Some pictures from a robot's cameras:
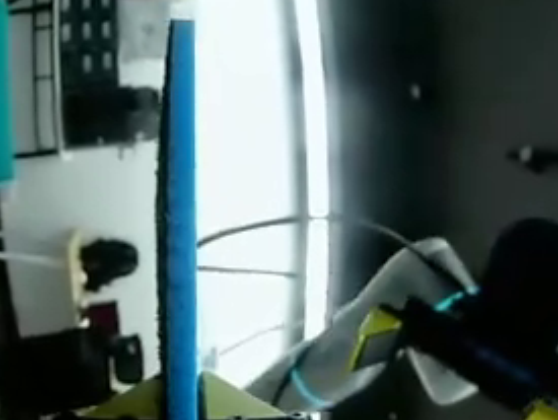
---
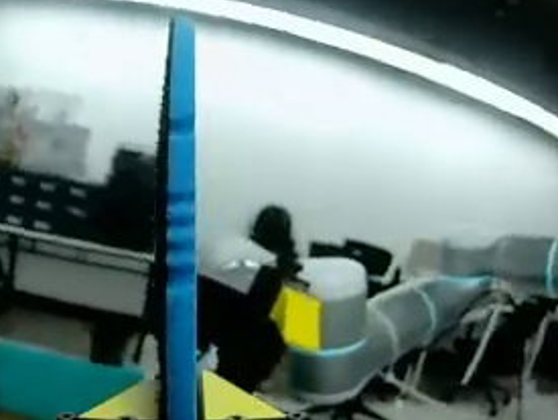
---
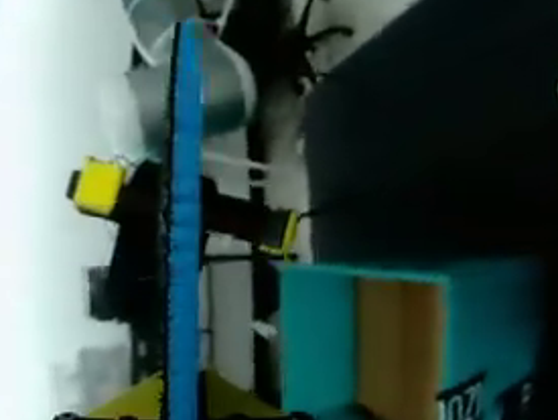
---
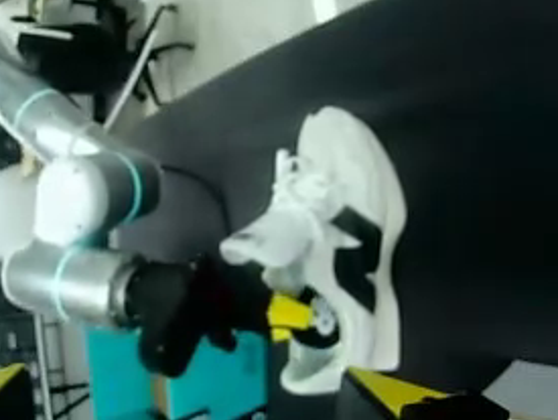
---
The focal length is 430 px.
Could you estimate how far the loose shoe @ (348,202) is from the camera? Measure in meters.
0.41
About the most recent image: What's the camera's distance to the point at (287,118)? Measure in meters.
0.56
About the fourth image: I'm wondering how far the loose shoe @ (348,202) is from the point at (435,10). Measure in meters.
0.21
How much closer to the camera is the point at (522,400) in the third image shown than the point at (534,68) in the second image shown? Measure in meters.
3.02
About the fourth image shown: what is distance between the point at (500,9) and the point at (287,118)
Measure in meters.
0.31
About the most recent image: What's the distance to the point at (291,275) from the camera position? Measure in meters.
0.40
